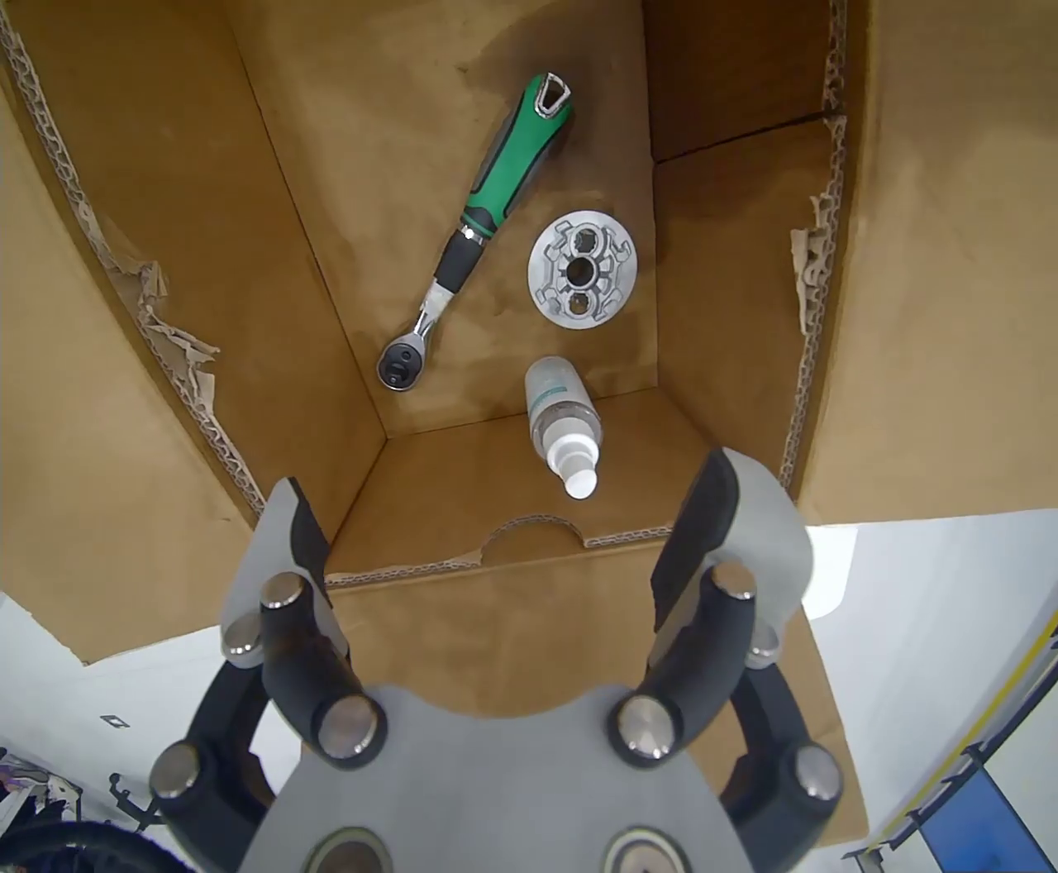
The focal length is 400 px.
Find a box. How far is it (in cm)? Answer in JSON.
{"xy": [124, 246], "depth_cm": 12.4}
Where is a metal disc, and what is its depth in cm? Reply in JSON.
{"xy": [583, 273], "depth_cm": 22.1}
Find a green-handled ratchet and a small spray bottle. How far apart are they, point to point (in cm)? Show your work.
Green-handled ratchet: pixel (478, 233), depth ≈ 23.5 cm
Small spray bottle: pixel (561, 421), depth ≈ 20.3 cm
Offset across the image ≈ 12.3 cm
Depth offset = 23.5 - 20.3 = 3.2 cm
Distance = sqrt(offset across the image^2 + depth offset^2) = sqrt(12.3^2 + 3.2^2) = 12.7 cm
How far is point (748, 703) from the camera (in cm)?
7.5
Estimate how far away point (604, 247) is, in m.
0.206
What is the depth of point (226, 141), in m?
0.184
